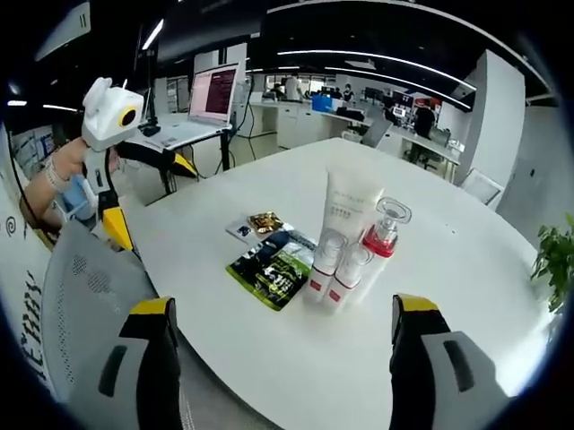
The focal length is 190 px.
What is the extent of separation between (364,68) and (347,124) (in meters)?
3.178

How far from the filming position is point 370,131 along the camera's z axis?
1.912 metres

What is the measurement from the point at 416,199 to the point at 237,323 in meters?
0.646

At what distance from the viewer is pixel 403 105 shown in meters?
3.476

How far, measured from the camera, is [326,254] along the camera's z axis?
195 mm

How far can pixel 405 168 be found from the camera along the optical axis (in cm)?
79.5

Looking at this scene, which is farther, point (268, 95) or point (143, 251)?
point (268, 95)

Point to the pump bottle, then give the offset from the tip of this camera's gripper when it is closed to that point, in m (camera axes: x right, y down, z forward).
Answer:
[384,235], offset (0.090, -0.035, 0.047)

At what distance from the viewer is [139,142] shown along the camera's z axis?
19.4 cm

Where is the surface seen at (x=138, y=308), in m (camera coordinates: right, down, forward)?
(-0.083, 0.053, 0.074)

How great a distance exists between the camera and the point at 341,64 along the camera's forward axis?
12.969 feet

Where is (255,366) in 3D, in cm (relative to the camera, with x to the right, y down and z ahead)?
(-3.6, 18.5, 17.4)

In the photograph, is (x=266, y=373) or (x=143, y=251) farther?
(x=143, y=251)

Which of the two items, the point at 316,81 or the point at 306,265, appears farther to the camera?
the point at 316,81

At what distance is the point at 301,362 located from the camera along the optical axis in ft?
0.599

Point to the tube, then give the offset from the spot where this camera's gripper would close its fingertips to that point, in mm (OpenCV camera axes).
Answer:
[348,208], offset (55, -63, 64)

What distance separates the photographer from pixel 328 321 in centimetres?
23.1

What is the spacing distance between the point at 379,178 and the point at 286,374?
67.7 centimetres

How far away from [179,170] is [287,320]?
0.271m
